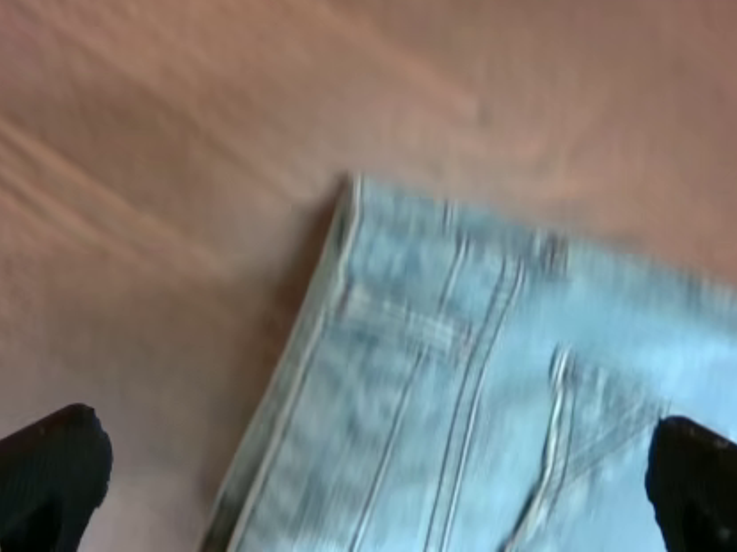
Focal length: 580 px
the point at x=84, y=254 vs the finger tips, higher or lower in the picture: higher
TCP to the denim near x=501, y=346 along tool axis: 13.8 centimetres
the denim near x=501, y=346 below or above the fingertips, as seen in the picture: above
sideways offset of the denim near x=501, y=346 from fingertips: 5.5 centimetres to the right
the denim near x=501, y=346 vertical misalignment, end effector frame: 8.6 centimetres down
